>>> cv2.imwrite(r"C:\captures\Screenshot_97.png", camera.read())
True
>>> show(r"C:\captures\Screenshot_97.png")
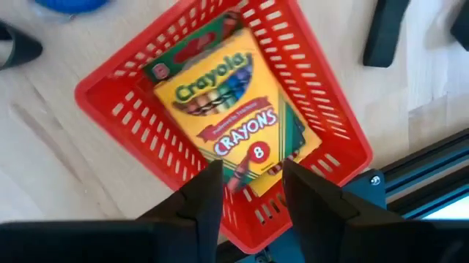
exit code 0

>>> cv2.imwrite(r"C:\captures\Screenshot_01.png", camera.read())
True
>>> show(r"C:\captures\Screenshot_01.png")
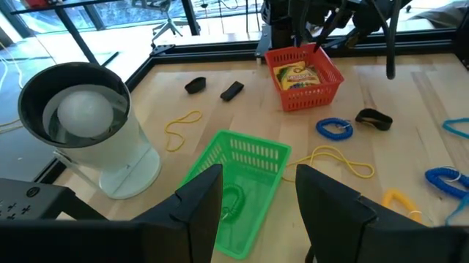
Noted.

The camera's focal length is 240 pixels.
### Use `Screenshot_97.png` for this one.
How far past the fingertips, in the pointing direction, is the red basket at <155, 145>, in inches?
1 in

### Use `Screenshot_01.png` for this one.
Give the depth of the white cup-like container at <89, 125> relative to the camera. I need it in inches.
11 in

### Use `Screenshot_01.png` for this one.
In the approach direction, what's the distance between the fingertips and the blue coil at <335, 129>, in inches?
11 in

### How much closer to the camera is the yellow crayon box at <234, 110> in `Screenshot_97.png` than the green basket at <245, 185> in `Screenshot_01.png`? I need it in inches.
7 in

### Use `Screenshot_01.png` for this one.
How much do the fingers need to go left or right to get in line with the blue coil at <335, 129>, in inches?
6 in right

